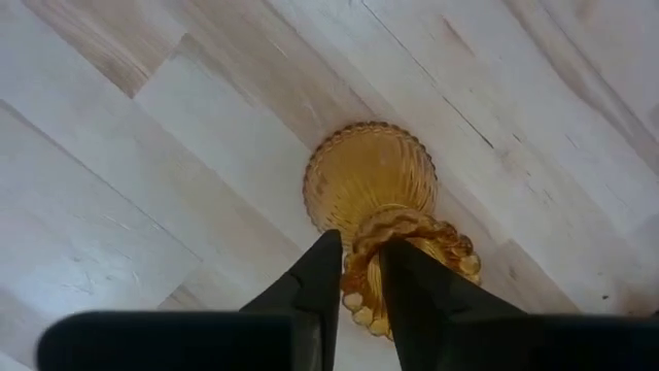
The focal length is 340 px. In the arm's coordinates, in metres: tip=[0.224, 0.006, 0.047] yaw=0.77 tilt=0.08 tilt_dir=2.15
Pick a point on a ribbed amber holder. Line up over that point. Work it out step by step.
Ribbed amber holder: pixel (369, 190)
Going straight down, the gripper lands at: (362, 245)
Offset right in the picture ≈ 0.003 m
Offset up in the picture ≈ 0.015 m
Picture right, in the arm's axes = (cos(yaw), sin(yaw)) = (cos(0.77), sin(0.77)) = (0.718, 0.696)
Picture up, in the arm's axes = (-sin(yaw), cos(yaw)) = (-0.696, 0.718)
Move = offset right × picture right + offset up × picture up = 0.003 × (0.718, 0.696) + 0.015 × (-0.696, 0.718) = (-0.008, 0.013) m
Goal = tip + move = (0.224, 0.006) + (-0.008, 0.013) = (0.216, 0.019) m
Distance to move = √((-0.008)² + 0.013²) = 0.015 m
Lined up to begin with (within 0.02 m)? 0.015 < 0.02, so yes
